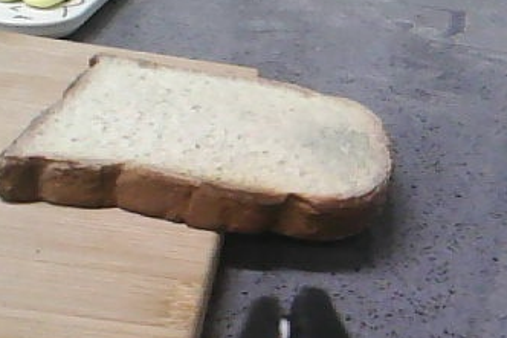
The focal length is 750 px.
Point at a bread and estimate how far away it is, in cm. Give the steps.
Pixel: (220, 153)
Opposite edges: (30, 124), (389, 174)
Apparent size = sqrt((389 - 30)^2 + (174 - 124)^2) = 362 px
Real size ≈ 13.4 cm
Distance = focal length * real size / apparent size = 750 * 13.4 / 362 = 27.8 cm
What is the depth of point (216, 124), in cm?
30.0
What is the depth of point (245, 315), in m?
0.246
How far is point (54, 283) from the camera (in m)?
0.223
